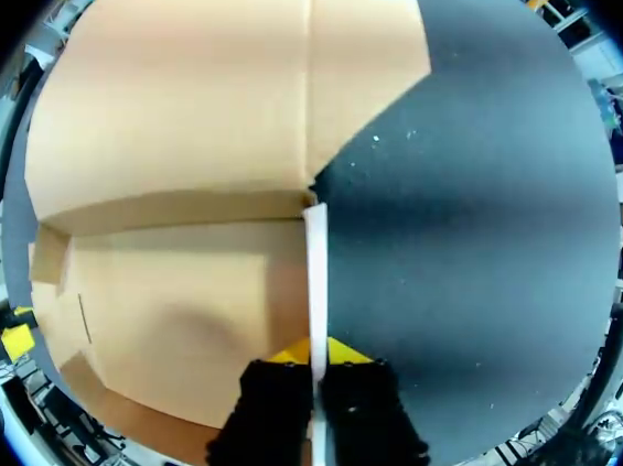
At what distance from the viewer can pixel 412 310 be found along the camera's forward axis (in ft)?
0.35

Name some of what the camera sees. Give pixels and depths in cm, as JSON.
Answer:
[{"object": "thin wall", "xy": [317, 255], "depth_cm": 6.8}]

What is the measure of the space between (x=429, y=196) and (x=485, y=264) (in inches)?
2.12

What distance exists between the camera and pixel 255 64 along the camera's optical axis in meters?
0.10

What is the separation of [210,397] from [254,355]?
0.160ft

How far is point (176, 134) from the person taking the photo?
10.3cm

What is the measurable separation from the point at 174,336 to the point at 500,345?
0.21 m

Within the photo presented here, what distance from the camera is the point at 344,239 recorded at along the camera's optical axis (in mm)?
106

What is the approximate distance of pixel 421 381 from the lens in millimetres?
105

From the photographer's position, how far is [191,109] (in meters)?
0.10

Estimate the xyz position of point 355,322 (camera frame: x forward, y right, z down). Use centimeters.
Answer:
(10.6, 2.2, 4.4)

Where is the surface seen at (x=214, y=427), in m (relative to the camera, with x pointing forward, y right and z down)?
(0.103, -0.067, 0.129)

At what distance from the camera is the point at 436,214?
0.343ft

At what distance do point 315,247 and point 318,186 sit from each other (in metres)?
0.05

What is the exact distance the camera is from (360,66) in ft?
0.34
